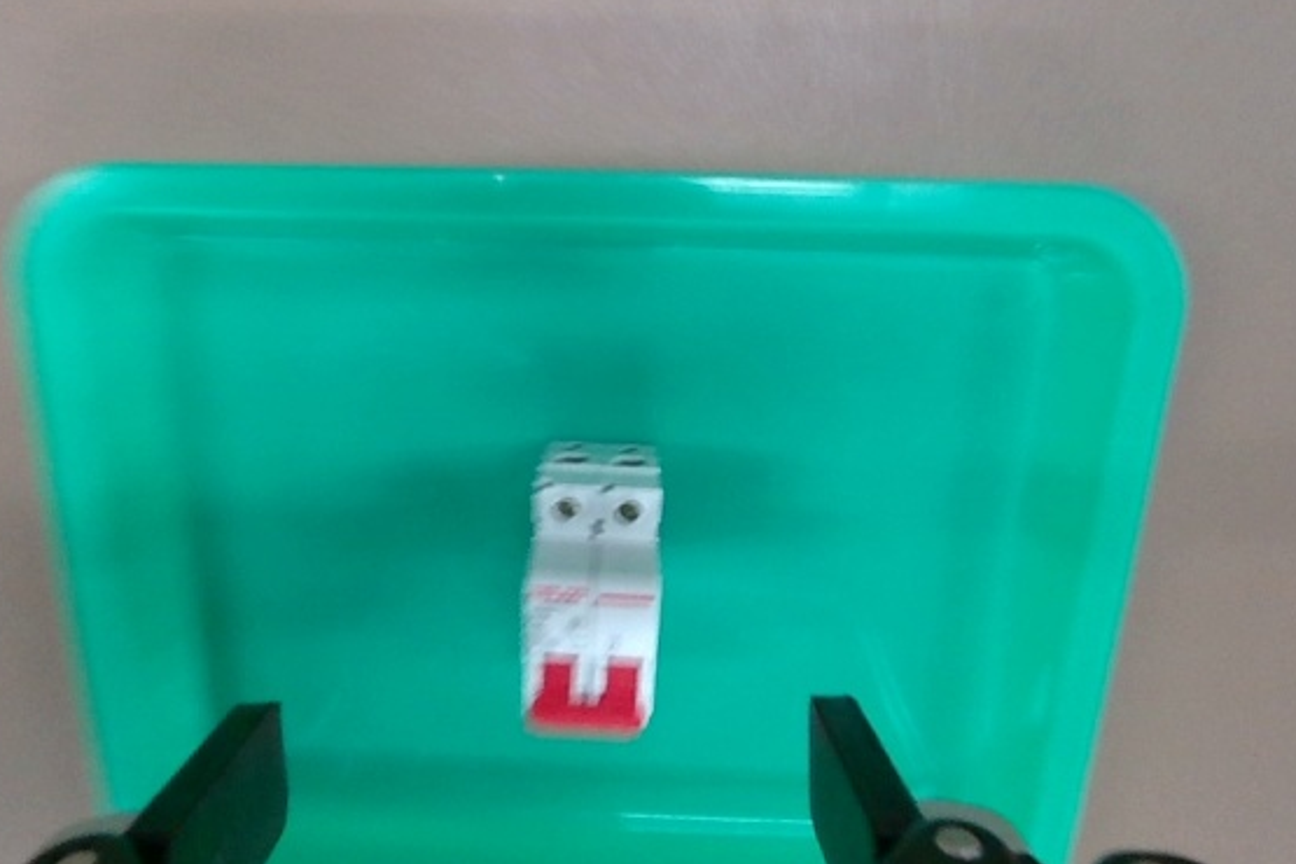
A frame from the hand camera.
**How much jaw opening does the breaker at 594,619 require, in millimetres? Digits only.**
36

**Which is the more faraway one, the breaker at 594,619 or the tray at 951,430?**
tray

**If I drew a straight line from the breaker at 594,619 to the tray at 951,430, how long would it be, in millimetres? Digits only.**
135

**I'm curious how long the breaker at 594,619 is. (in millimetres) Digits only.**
88

